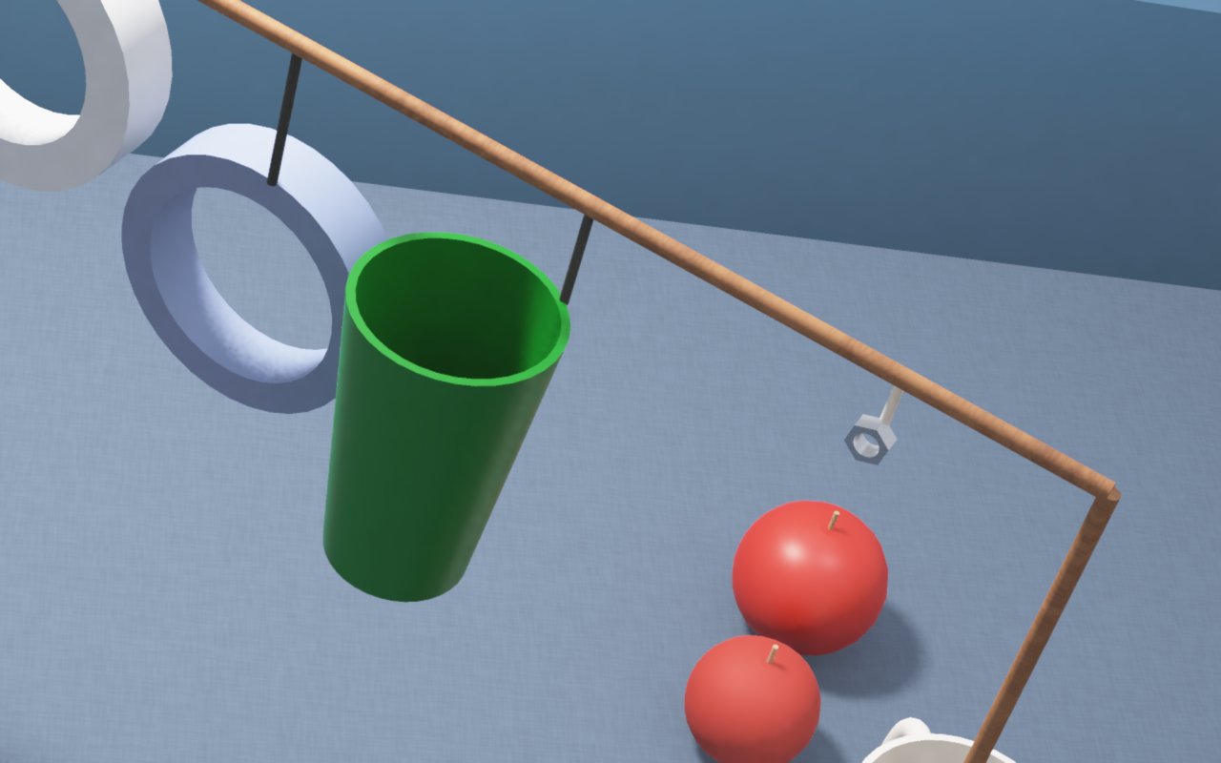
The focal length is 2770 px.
Which is the closer of the two, the spot at pixel 785,640 or the nut at 863,446?
Answer:
Pretty sure it's the nut at 863,446.
What's the depth of the spot at pixel 337,461 in this frame? In m, please.
Answer:
Close to 0.89m.
If you measured straight from the cup at 425,424 to the nut at 863,446 with a ruler, what would you get? In m, please.
Answer:
I get 0.13m.
How much greater is the camera distance to the spot at pixel 744,752 than to the cup at 425,424? In m, please.
Answer:
Close to 0.35m.
In this picture, how far from the camera is the spot at pixel 920,434? In m, please.
Answer:
Close to 1.43m.
Please verify whether the lens is less than 0.6m from the spot at pixel 878,387. Answer yes or no.
Answer:
No.
Is the spot at pixel 814,606 less than 1.8m away from where the picture was taken? Answer yes or no.
Answer:
Yes.
